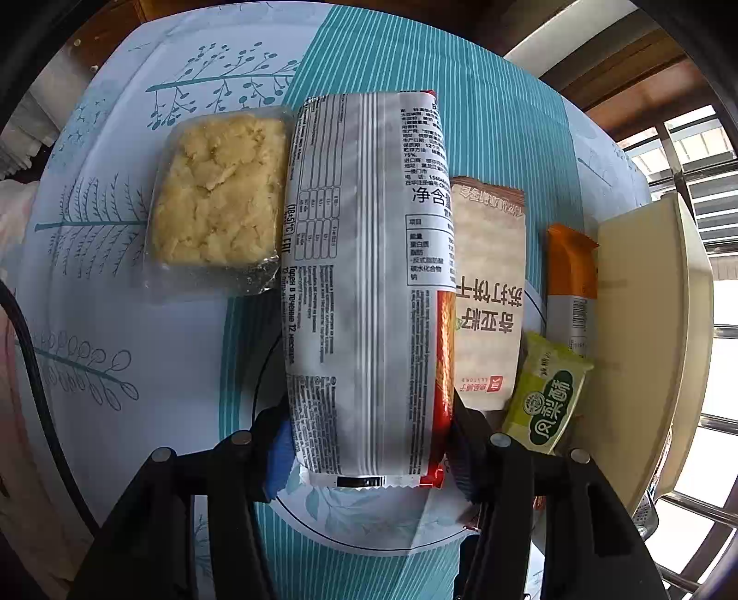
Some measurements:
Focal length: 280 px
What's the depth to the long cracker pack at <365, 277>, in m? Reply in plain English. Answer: In this image, the depth of the long cracker pack at <365, 277> is roughly 0.086 m.
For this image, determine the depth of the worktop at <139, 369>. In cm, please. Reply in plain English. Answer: The distance between the lens and the worktop at <139, 369> is 11.3 cm.
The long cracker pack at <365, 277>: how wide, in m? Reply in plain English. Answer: The true width of the long cracker pack at <365, 277> is 0.056 m.
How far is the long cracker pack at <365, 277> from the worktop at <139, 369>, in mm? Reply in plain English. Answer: The distance from the long cracker pack at <365, 277> to the worktop at <139, 369> is 130 mm.
